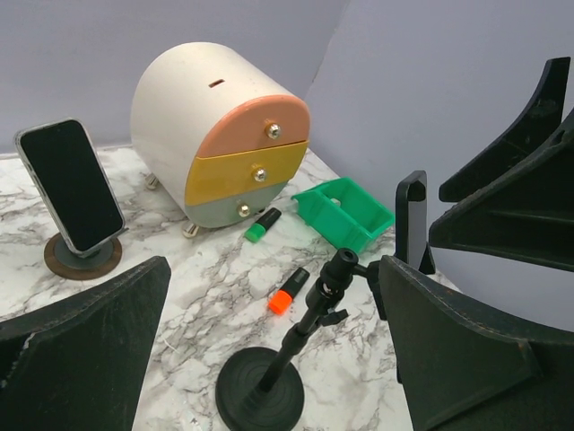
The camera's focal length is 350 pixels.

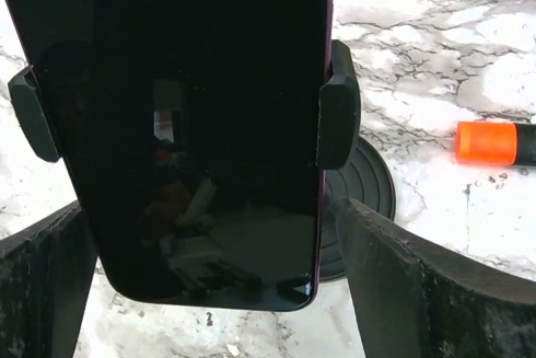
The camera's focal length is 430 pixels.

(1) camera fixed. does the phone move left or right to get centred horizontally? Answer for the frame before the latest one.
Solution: Right
